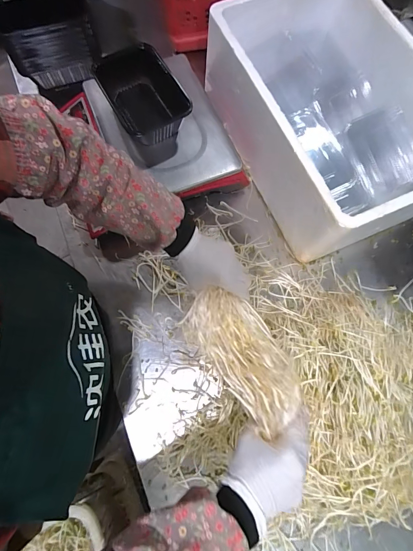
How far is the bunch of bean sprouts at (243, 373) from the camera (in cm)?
44.4
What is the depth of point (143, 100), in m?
0.554
